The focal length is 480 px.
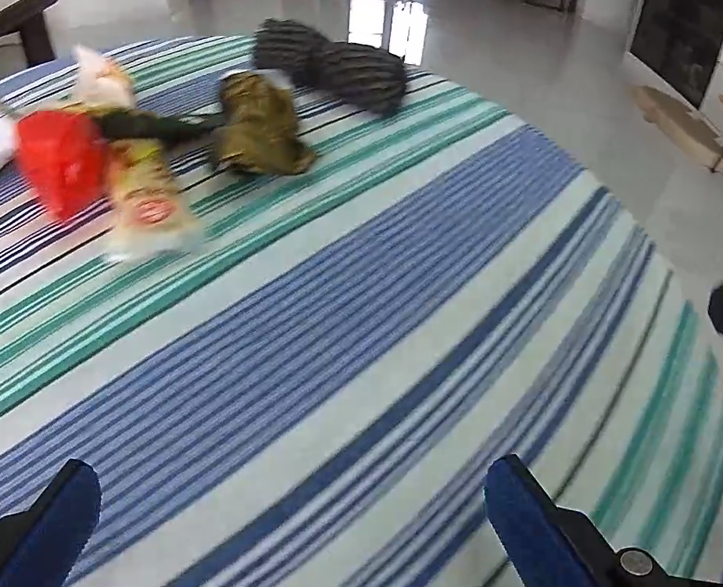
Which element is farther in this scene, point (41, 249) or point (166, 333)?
point (41, 249)

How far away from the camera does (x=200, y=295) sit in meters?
0.173

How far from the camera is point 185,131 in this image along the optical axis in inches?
9.18

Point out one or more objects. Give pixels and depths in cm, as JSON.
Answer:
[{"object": "yellow packet", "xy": [145, 198], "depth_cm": 17.4}, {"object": "red wrapper", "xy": [58, 165], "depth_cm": 16.6}, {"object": "dark green wrapper", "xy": [259, 127], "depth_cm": 22.0}, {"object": "striped tablecloth", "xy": [295, 359], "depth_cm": 15.8}]

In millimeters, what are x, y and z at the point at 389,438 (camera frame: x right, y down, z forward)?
(9, 44, 141)

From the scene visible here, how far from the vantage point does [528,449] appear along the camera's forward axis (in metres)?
0.143

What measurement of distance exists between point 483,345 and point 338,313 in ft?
0.178

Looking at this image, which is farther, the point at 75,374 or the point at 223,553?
the point at 75,374

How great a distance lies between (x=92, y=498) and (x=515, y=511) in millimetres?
98

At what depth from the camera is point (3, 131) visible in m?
0.207

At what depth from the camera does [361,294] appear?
18.2cm

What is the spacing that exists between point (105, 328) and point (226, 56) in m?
0.295

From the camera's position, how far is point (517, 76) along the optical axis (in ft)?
5.978

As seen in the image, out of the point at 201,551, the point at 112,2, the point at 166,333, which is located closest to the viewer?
the point at 201,551

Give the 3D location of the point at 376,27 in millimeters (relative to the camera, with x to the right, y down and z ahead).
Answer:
(113, -1305, 2100)

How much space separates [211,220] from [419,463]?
0.136 metres

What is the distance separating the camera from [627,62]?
94.06 inches

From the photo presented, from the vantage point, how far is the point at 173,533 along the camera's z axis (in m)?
0.112
